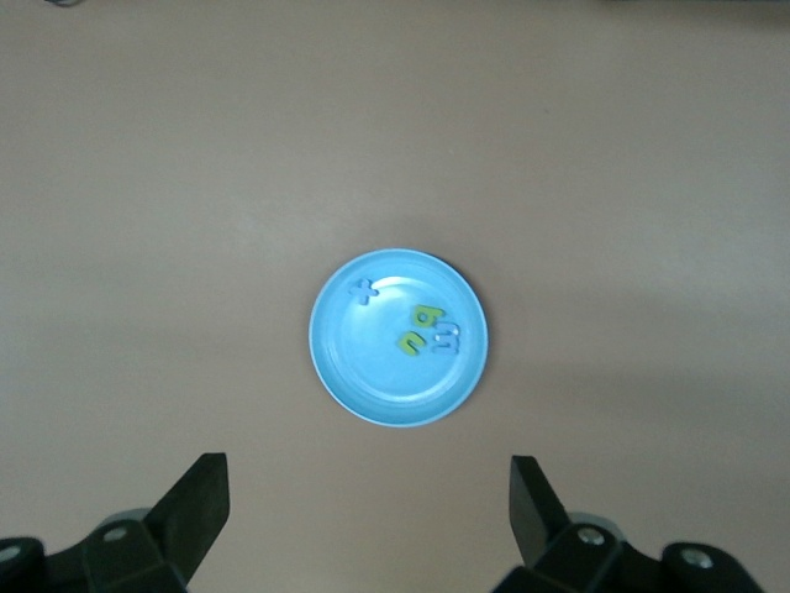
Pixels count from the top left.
The approach-axis offset between the TCP and the blue cross at (361, 290) is 15.3 inches.
The approach-axis offset between the TCP and the blue plate at (399, 332) is 15.2 inches.
To center on the blue plate at (399, 332), the arm must translate right.
Aligning the fingers with the blue cross at (361, 290), as seen in the wrist camera, takes a vertical move of 1.6 inches up.
To line up with the blue cross at (361, 290), the gripper must shift left.
